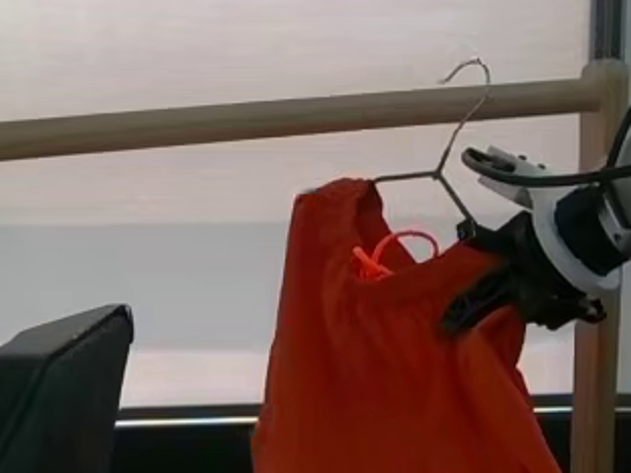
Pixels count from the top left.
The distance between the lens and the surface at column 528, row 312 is 46.0 cm.
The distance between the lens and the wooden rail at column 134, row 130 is 58.5 cm.
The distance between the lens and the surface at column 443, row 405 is 48.6 cm.
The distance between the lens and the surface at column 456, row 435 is 48.2 cm.
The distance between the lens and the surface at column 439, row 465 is 48.7 cm.
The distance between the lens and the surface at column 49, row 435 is 7.5 cm.
